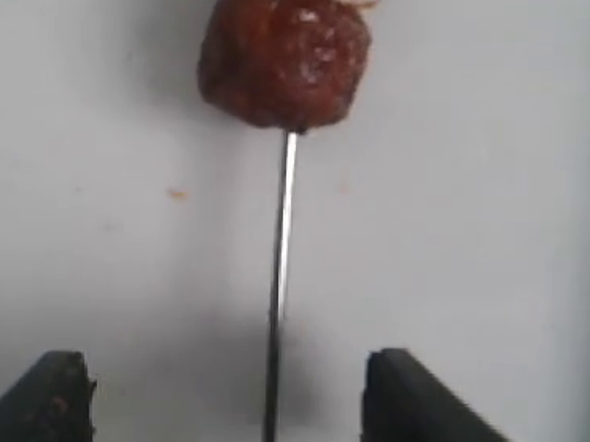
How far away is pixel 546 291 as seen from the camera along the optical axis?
5.34 inches

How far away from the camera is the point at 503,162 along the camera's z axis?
13.4 centimetres

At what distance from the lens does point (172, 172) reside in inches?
5.64

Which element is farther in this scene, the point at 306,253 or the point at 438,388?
the point at 306,253

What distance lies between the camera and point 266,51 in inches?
4.48

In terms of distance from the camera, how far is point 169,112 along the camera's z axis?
14.3cm

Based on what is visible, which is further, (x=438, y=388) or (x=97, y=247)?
(x=97, y=247)

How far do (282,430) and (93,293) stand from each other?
1.72 inches

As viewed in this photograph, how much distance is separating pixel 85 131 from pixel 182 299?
0.038m

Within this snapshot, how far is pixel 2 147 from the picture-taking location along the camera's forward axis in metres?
0.153

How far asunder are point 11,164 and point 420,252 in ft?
0.266

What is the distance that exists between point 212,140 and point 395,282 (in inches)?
1.61

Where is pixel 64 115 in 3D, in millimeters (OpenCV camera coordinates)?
(-45, -21, 149)

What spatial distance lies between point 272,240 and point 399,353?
3.4 centimetres

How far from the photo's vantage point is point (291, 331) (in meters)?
0.142

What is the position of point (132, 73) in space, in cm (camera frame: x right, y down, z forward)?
(-3.0, -2.8, 14.5)

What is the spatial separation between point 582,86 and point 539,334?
0.135 ft

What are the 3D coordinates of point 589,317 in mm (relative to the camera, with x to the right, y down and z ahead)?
(47, 15, 133)

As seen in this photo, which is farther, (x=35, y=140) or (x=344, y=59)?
(x=35, y=140)

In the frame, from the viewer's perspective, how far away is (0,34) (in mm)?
151

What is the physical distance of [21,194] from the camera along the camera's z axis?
15.1 centimetres
